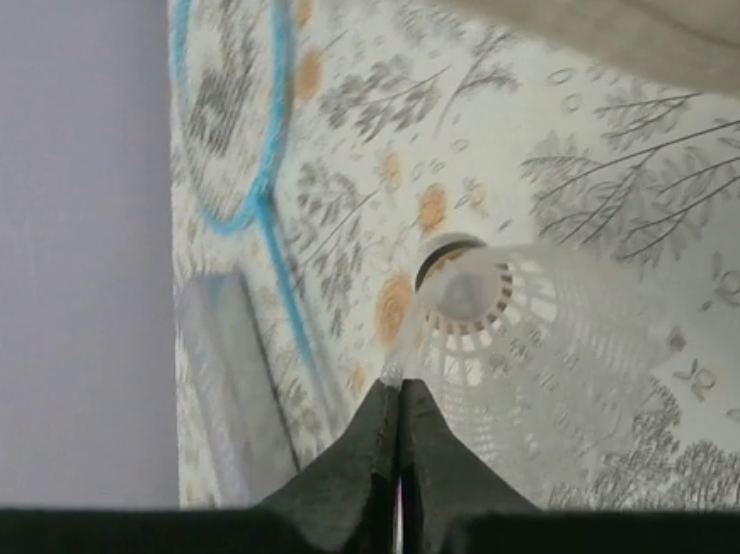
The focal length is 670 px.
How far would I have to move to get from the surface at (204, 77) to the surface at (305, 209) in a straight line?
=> Around 20.6 centimetres.
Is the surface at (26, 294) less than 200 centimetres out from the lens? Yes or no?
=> Yes.
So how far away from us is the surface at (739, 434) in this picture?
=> Around 17.4 centimetres.
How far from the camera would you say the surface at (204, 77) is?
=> Around 53.6 centimetres.
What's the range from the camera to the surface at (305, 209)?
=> Around 39.4 centimetres.
